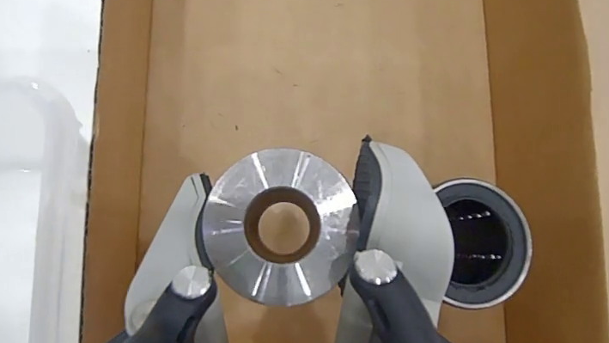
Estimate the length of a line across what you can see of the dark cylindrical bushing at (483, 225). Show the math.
Actual size ≈ 4.9 cm
Endpoints: (479, 181), (491, 306)
Apparent size = √((491 − 479)² + (306 − 181)²) = 126 px
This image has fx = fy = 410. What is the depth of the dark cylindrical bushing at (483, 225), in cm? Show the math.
Distance = focal length × actual size ÷ apparent size = 410 × 4.9 ÷ 126 = 15.9 cm
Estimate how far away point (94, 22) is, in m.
0.232
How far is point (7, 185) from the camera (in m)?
0.214
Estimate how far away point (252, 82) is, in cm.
23.1
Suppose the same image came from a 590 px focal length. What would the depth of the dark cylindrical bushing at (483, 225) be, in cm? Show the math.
Distance = focal length × actual size ÷ apparent size = 590 × 4.9 ÷ 126 = 22.9 cm
